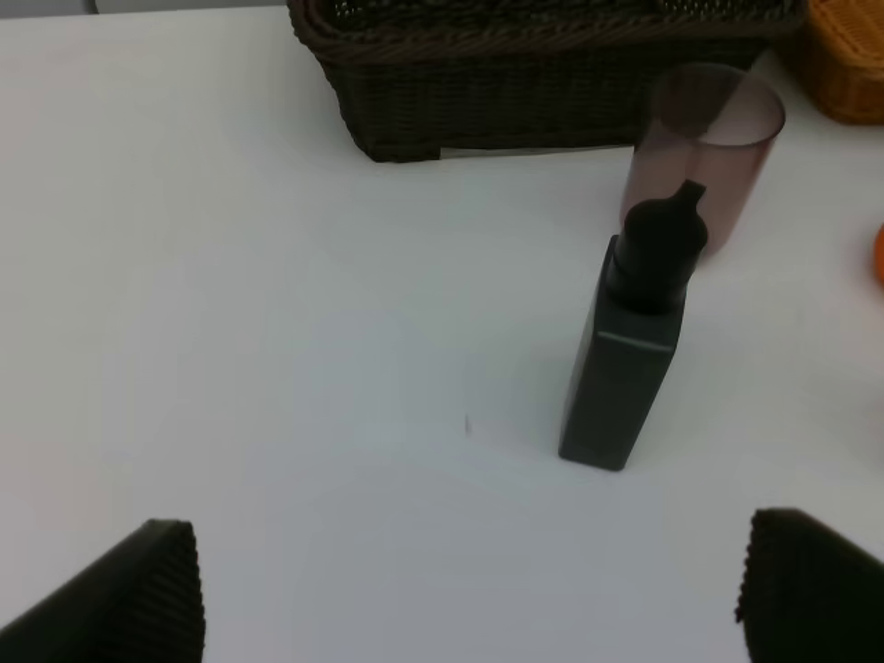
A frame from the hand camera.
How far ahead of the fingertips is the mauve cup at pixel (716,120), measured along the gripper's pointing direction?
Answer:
The along-axis distance from the fingertips to the mauve cup at pixel (716,120) works out to 0.370 m.
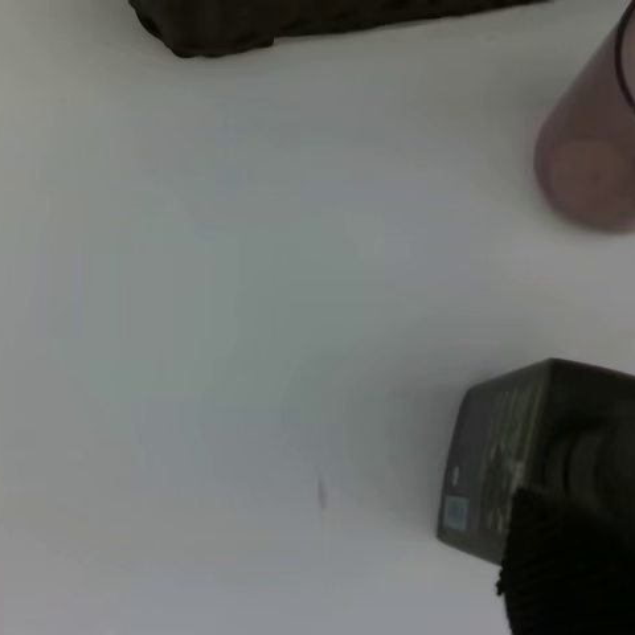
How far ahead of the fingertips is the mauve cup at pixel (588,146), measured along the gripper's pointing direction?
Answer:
The along-axis distance from the fingertips to the mauve cup at pixel (588,146) works out to 0.182 m.
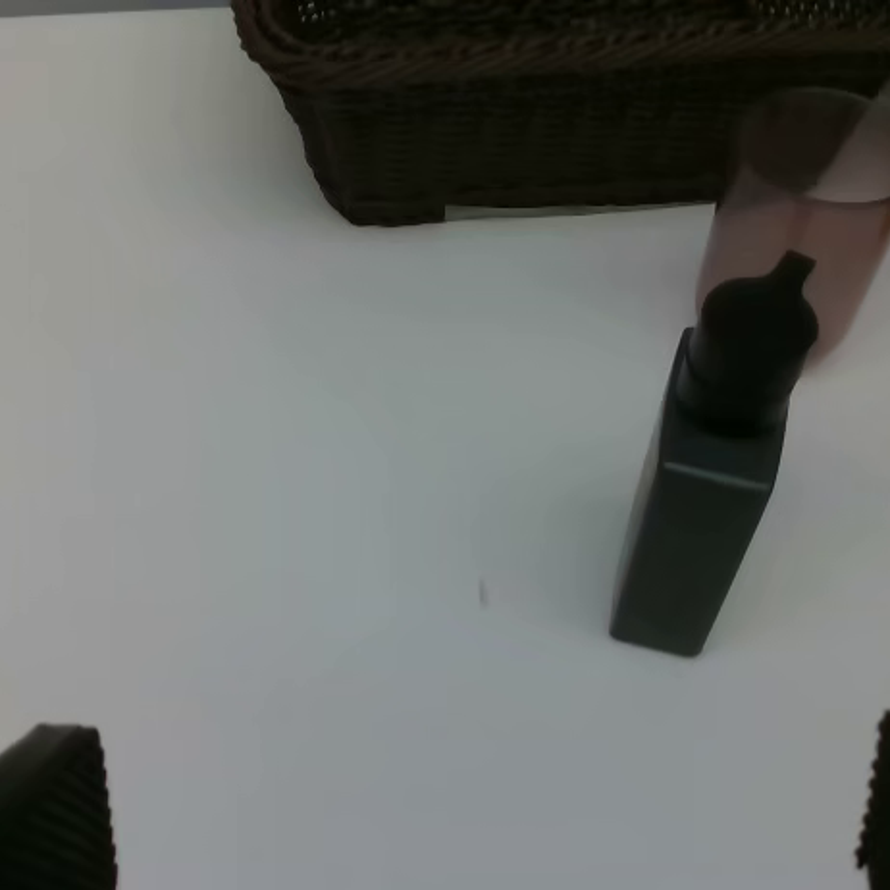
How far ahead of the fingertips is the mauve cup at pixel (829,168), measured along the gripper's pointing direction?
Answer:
The along-axis distance from the fingertips to the mauve cup at pixel (829,168) works out to 0.370 m.
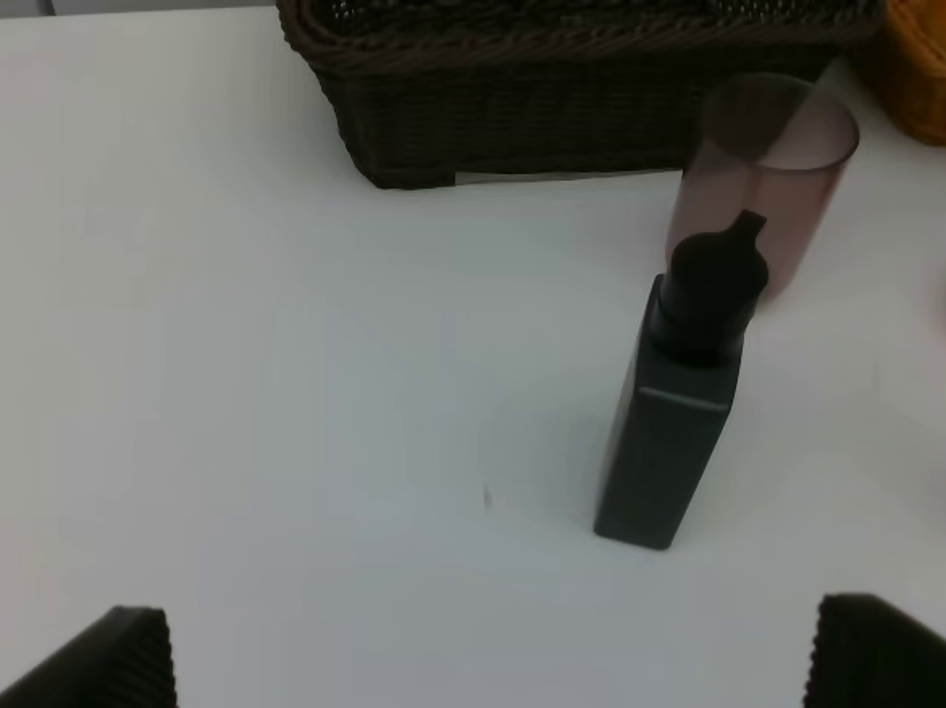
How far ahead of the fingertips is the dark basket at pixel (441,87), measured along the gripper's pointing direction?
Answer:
The along-axis distance from the fingertips to the dark basket at pixel (441,87) works out to 0.385 m.
